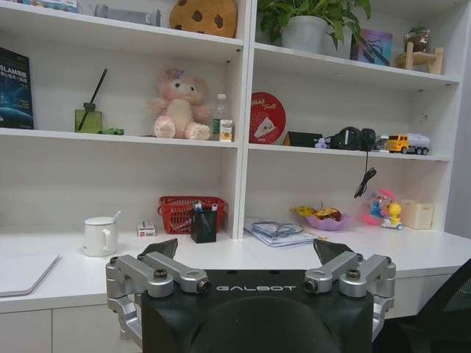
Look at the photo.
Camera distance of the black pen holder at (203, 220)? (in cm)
97.6 cm

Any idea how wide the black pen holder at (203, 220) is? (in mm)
83 mm

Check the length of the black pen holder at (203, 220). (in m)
0.116 m

